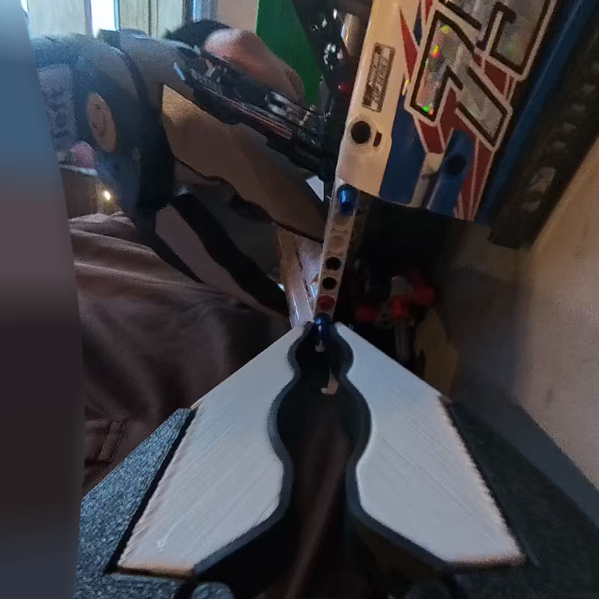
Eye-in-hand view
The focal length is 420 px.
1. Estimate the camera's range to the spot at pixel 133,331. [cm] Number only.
27.8
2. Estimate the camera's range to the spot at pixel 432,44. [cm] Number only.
9.6
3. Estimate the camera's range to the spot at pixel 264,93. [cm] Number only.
18.0
